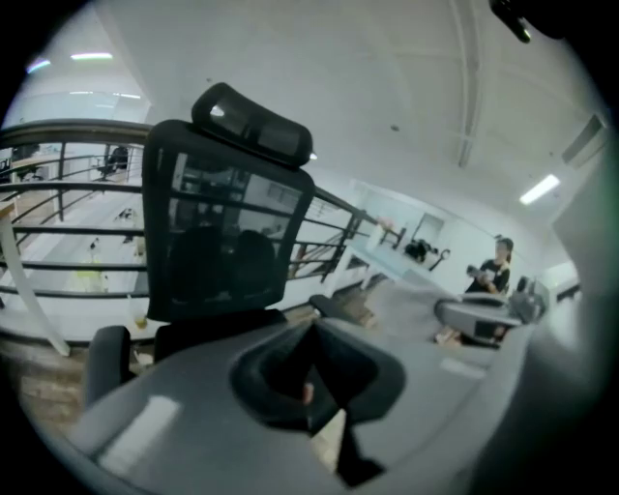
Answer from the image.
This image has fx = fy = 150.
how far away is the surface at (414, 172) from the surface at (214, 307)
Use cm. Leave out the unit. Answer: 438.8
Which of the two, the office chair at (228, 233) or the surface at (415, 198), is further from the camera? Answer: surface at (415, 198)
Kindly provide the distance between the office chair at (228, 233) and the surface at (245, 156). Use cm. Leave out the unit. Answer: 22.0
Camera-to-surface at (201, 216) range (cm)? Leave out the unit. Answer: 31.1
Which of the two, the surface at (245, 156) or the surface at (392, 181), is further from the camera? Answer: surface at (392, 181)
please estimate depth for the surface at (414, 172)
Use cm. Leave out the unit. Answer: 294.0
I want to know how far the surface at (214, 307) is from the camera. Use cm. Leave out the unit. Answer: 39.1
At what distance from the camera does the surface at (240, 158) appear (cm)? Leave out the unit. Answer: 33.5
